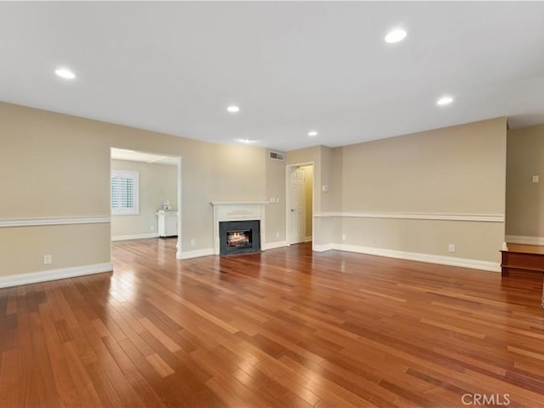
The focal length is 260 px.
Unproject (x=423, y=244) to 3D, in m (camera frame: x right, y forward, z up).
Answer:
(2.98, 5.16, -0.80)

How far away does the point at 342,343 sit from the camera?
212cm

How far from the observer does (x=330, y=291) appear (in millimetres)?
3359

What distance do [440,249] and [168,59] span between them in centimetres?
536

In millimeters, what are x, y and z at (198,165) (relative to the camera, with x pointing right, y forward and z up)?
(-1594, 5515, 836)

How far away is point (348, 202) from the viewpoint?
20.7 ft

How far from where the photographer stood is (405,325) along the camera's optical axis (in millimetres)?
2458

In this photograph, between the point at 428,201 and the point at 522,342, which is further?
the point at 428,201

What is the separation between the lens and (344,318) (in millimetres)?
2578

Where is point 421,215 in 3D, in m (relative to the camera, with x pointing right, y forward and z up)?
(2.96, 5.19, -0.22)

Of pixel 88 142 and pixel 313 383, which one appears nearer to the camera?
pixel 313 383

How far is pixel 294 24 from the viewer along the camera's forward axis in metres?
1.98

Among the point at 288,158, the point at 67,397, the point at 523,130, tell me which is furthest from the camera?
the point at 288,158

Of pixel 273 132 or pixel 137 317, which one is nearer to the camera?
pixel 137 317

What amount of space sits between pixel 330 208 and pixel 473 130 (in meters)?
3.09

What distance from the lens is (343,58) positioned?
245 centimetres

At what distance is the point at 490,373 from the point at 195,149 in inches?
210

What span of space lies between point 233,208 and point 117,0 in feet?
14.8

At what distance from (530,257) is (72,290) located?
6520 mm

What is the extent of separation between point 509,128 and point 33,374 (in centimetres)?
735

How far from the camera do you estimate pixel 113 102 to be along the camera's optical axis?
11.2ft

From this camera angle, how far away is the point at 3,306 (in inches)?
109

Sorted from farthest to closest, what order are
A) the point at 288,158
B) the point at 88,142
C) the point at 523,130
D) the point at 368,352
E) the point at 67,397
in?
the point at 288,158 → the point at 523,130 → the point at 88,142 → the point at 368,352 → the point at 67,397
